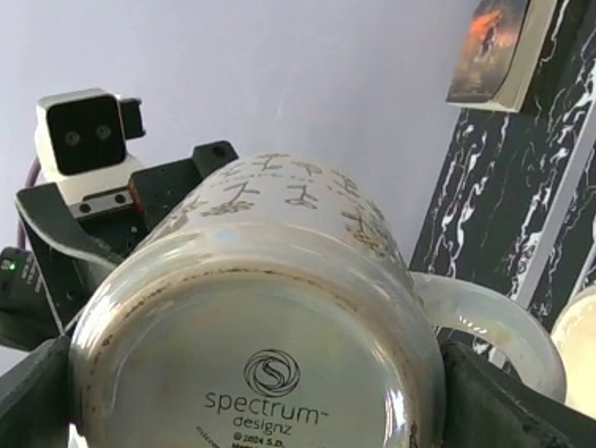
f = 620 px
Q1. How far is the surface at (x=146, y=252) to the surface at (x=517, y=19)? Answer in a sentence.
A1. Going straight from the surface at (x=146, y=252) to the surface at (x=517, y=19) covers 61.1 centimetres.

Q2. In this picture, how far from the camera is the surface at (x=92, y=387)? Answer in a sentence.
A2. The surface at (x=92, y=387) lies at roughly 12.0 centimetres from the camera.

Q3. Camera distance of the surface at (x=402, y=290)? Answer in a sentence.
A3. The estimated depth of the surface at (x=402, y=290) from the camera is 12.7 centimetres.

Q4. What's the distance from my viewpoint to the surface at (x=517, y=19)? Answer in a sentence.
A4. The image puts the surface at (x=517, y=19) at a depth of 64.3 centimetres.

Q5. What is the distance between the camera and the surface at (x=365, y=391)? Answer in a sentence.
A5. The surface at (x=365, y=391) has a depth from the camera of 12.8 centimetres.

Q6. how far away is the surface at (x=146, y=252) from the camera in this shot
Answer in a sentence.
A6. The surface at (x=146, y=252) lies at roughly 12.7 centimetres from the camera.

